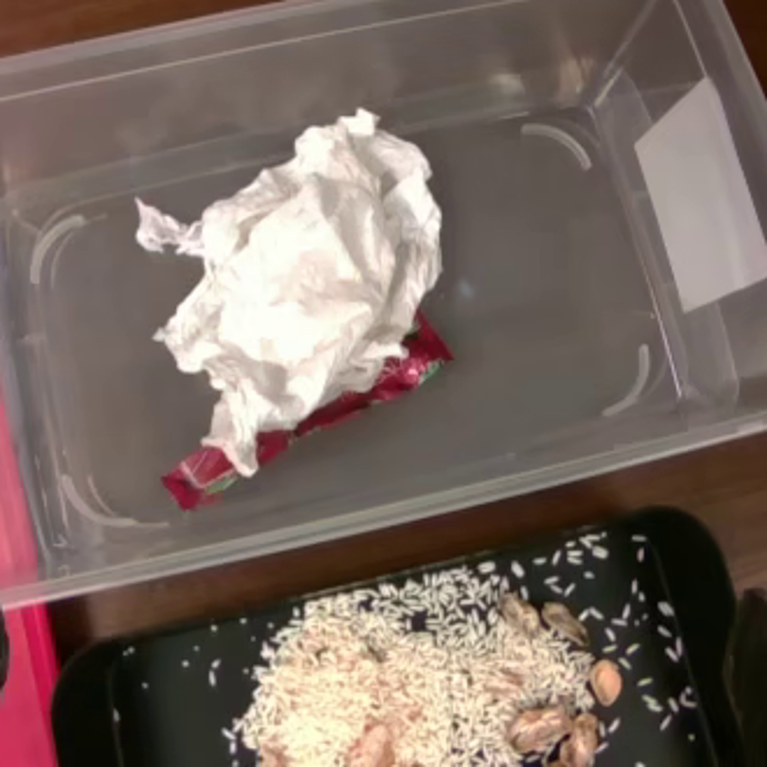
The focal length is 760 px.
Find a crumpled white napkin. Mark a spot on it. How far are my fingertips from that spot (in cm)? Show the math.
Where the fingertips would meet: pixel (363, 623), depth ~ 9.5 cm
Crumpled white napkin: pixel (303, 268), depth ~ 31.3 cm
Ahead = object depth - fingertip depth = 31.3 - 9.5 = 21.8 cm
Right of the fingertips ~ -2.5 cm
Down from the fingertips ~ -6.7 cm
Total distance = sqrt(ahead**2 + right**2 + down**2) = sqrt(21.8**2 + (-2.5)**2 + (-6.7)**2) = 22.9 cm
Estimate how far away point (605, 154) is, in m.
0.37
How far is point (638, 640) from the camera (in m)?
0.33
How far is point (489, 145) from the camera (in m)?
0.37
